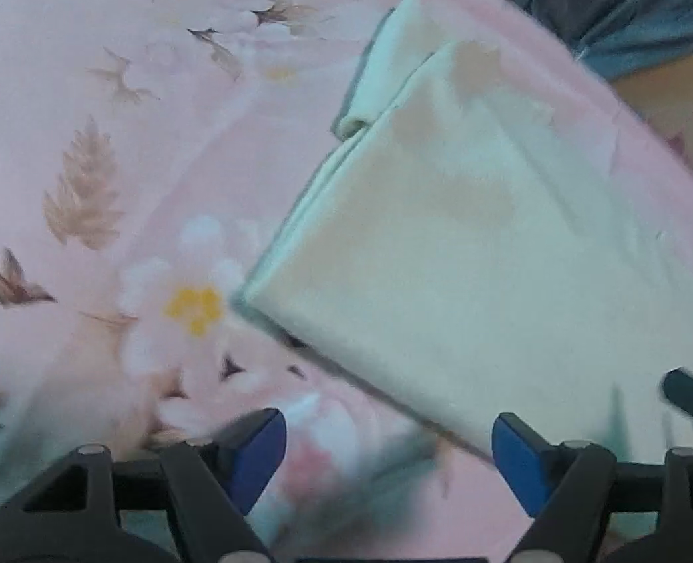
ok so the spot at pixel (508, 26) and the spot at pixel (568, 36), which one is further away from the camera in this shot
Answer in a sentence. Of the spot at pixel (508, 26) and the spot at pixel (568, 36), the one farther from the camera is the spot at pixel (568, 36).
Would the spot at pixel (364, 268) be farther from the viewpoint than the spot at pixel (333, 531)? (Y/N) Y
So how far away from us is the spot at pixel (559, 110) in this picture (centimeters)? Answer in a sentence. The spot at pixel (559, 110) has a depth from the camera of 37 centimeters.
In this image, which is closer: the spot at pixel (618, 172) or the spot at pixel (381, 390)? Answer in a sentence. Between the spot at pixel (618, 172) and the spot at pixel (381, 390), the one closer to the camera is the spot at pixel (381, 390).
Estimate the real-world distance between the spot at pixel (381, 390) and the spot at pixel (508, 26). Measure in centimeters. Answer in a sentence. The 3D distance between the spot at pixel (381, 390) and the spot at pixel (508, 26) comes to 38 centimeters.
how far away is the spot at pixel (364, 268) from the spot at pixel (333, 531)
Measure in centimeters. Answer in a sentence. From the spot at pixel (333, 531) to the spot at pixel (364, 268) it is 10 centimeters.
